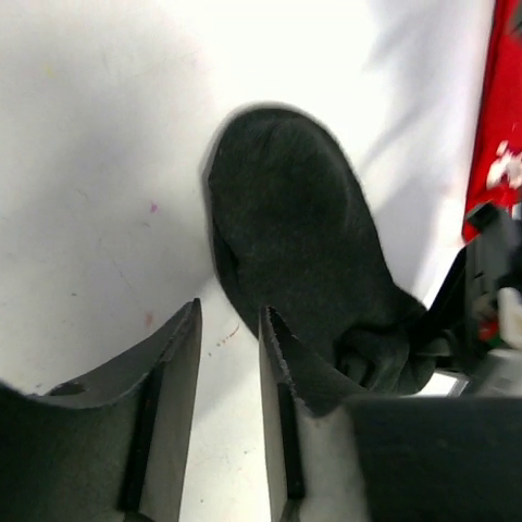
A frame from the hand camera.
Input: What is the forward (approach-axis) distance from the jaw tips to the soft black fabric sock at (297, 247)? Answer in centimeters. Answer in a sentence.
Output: The forward offset of the soft black fabric sock at (297, 247) from the gripper's fingertips along the gripper's pointing direction is 5.0 cm.
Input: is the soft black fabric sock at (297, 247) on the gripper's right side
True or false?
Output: True
